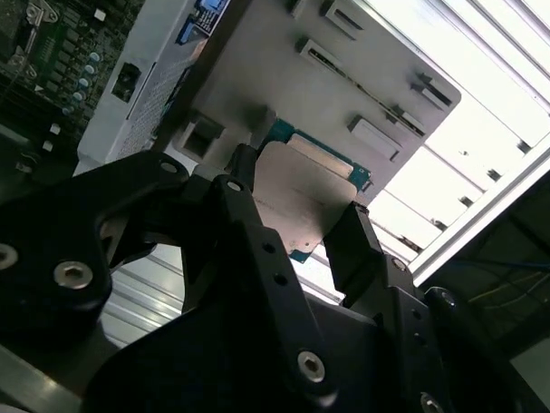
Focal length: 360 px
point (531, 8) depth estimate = 32 centimeters
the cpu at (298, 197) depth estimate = 14 centimeters
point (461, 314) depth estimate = 11 centimeters
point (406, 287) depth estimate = 11 centimeters
